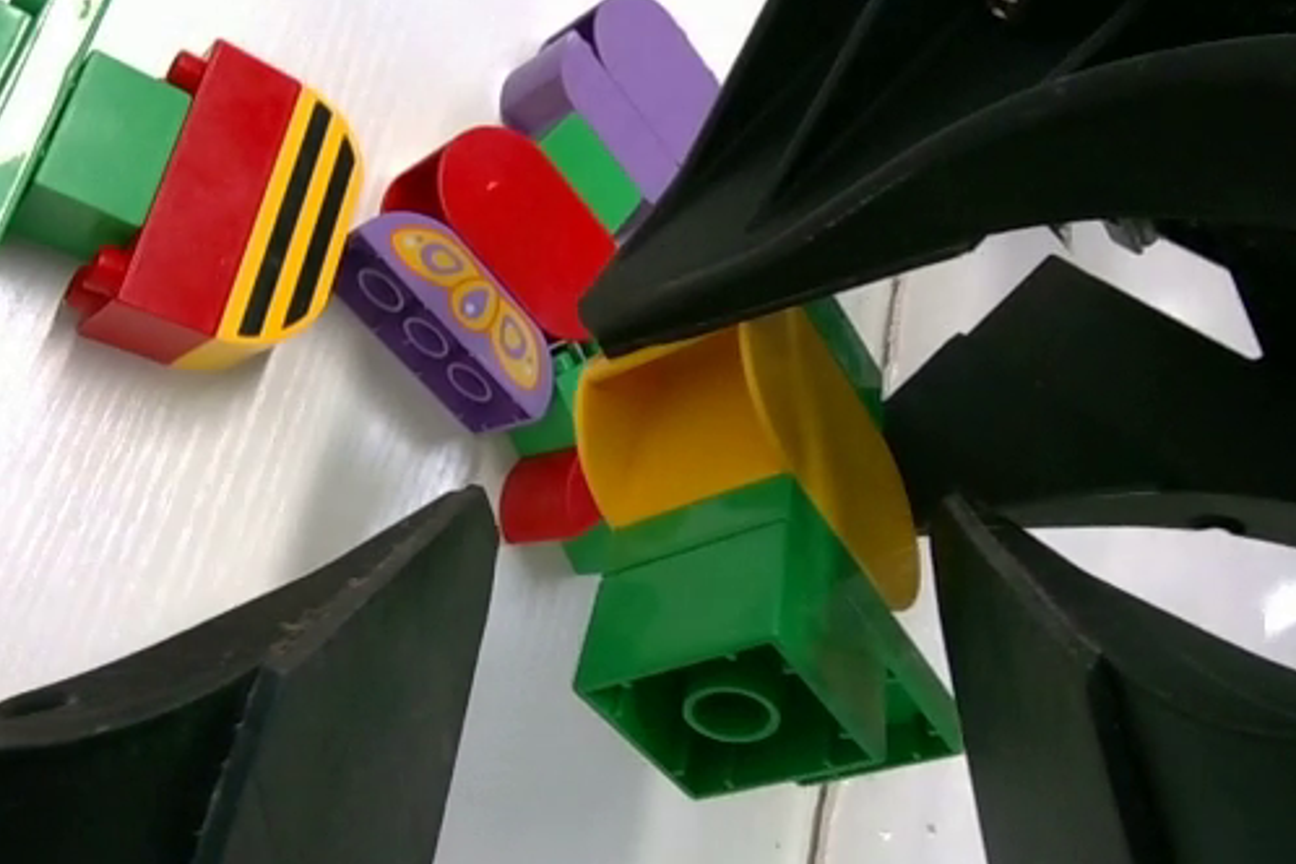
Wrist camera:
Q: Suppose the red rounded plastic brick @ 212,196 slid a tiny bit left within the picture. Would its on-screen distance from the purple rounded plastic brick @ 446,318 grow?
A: Yes
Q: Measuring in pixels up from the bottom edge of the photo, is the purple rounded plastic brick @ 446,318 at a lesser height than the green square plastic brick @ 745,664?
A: No
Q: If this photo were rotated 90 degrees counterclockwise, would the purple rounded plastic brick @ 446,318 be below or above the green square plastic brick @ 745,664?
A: Below
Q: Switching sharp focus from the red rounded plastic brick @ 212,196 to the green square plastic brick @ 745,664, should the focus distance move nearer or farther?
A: Nearer
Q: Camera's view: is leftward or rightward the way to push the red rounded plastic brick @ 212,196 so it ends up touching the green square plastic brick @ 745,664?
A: Rightward
